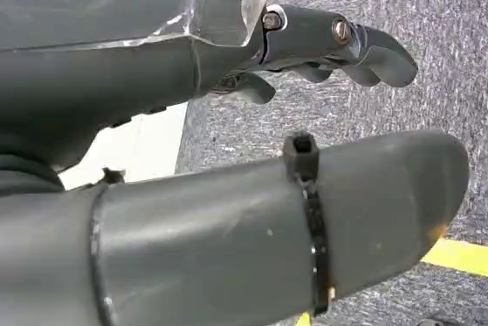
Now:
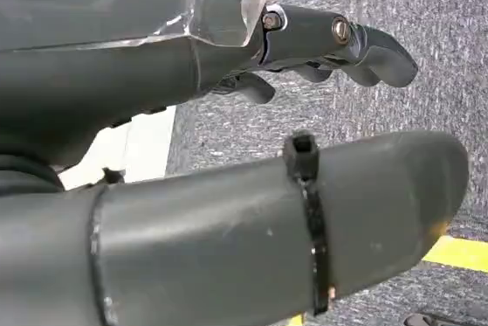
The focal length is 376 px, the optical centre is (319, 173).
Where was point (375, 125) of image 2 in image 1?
[391, 125]
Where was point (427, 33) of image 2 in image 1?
[447, 32]
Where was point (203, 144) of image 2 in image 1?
[215, 139]
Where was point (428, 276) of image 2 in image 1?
[441, 282]
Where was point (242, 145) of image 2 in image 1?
[253, 141]
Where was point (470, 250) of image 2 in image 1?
[487, 256]
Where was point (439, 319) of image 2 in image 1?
out of view
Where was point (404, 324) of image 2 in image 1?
out of view
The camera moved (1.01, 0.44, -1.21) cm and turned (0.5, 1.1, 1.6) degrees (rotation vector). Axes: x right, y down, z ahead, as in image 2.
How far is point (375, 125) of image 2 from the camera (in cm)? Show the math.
Match in image 1: (391, 125)
Lens distortion: small
Corrected for the turn = (391, 125) rotated by (-0.5, -1.1, -1.6) degrees = (382, 127)
Disparity in x = 382 - 375 = 7 px, too small to triangulate
Depth by eye ≈ 67.9 cm
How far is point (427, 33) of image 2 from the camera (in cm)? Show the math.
Match in image 1: (447, 32)
Lens distortion: small
Corrected for the turn = (447, 32) rotated by (-0.5, -1.1, -1.6) degrees = (435, 33)
Disparity in x = 435 - 427 = 8 px, too small to triangulate
Depth by eye ≈ 63.9 cm
